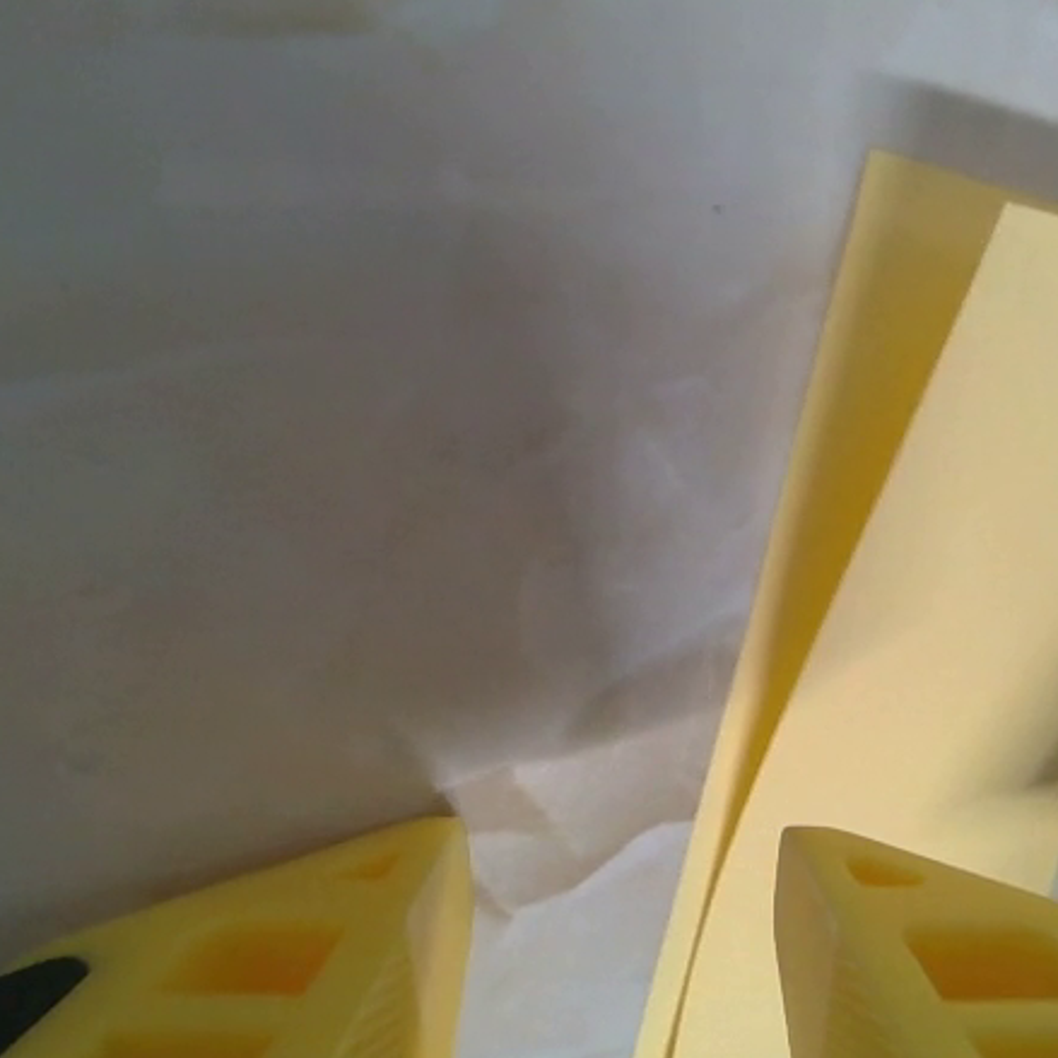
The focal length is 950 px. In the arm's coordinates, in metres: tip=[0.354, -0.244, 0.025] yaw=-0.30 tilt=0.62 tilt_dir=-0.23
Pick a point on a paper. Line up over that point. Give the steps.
Paper: pixel (1020, 610)
Where the gripper would land: (572, 811)
Offset right in the picture ~ 0.076 m
Offset up in the picture ~ 0.002 m
Picture right, in the arm's axes = (cos(yaw), sin(yaw)) = (cos(-0.30), sin(-0.30)) = (0.955, -0.296)
Picture up, in the arm's axes = (-sin(yaw), cos(yaw)) = (0.296, 0.955)
Move = offset right * picture right + offset up * picture up = 0.076 * (0.955, -0.296) + 0.002 * (0.296, 0.955) = (0.073, -0.021) m
Goal = tip + move = (0.354, -0.244) + (0.073, -0.021) = (0.427, -0.265) m
Length of the move = sqrt(0.073**2 + (-0.021)**2) = 0.076 m
Lined up to begin with (within 0.02 m)? 0.076 >= 0.02, so no
